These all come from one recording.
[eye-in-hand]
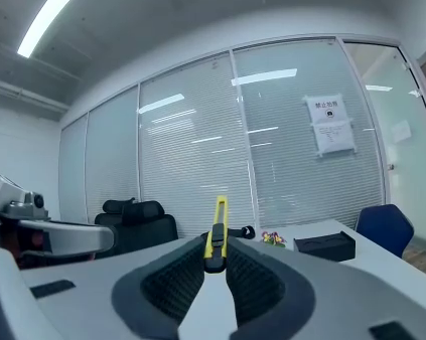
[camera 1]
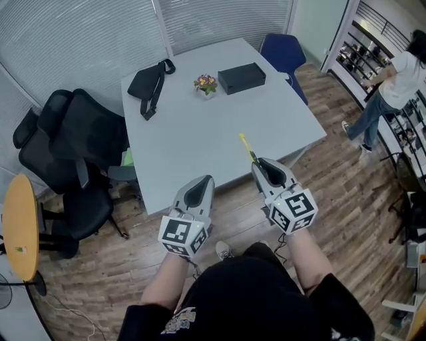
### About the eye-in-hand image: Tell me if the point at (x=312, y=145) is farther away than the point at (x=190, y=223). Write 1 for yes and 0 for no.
0

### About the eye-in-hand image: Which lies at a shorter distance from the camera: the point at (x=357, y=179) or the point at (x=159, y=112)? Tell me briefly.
Looks like the point at (x=357, y=179).

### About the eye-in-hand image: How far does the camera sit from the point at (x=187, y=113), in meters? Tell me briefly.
Looks like 1.317 m.

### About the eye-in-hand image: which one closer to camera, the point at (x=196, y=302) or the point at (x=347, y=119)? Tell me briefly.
I'd say the point at (x=196, y=302).

